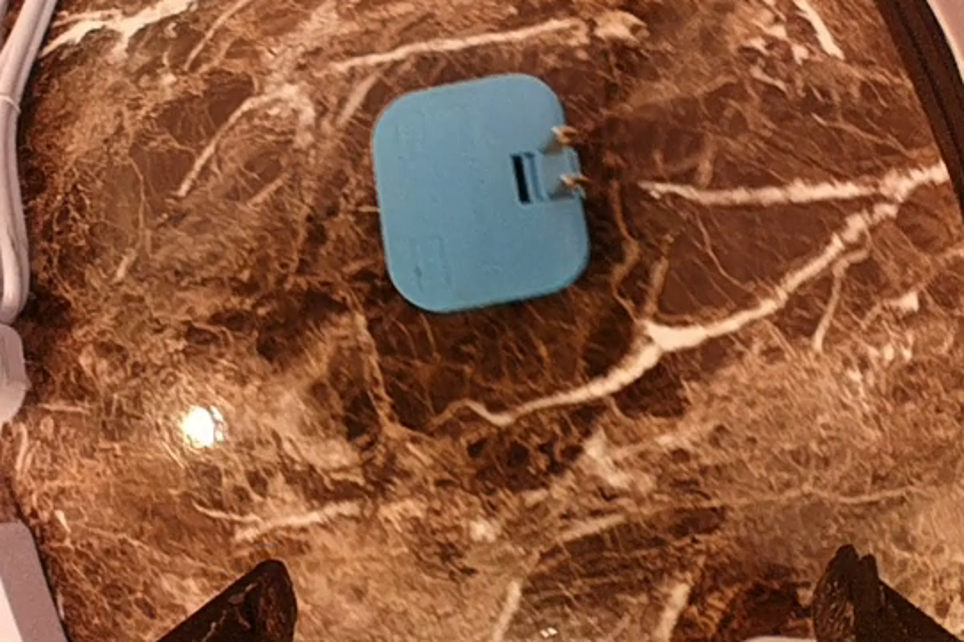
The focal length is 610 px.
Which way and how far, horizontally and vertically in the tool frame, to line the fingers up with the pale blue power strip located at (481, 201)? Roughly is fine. Left 21 mm, up 38 mm.
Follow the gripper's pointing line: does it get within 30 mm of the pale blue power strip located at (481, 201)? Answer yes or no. No.
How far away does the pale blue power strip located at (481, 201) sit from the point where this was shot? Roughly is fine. About 167 mm.
